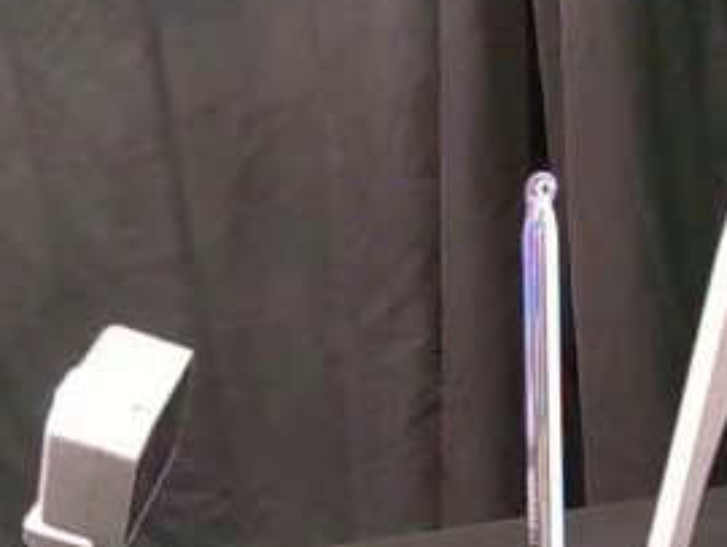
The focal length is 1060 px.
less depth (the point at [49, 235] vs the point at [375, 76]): The point at [375, 76]
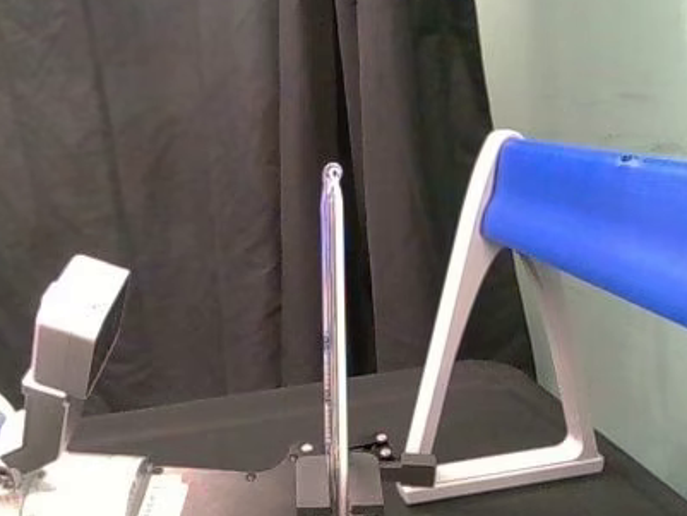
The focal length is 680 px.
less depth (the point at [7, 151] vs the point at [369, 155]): The point at [369, 155]
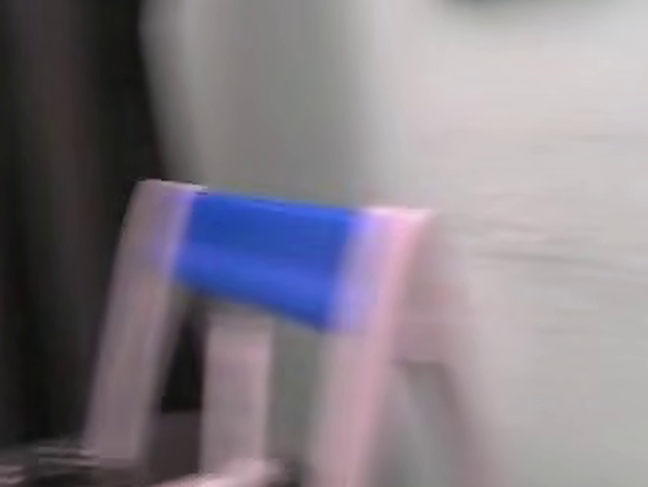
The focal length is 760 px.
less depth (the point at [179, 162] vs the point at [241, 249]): The point at [241, 249]
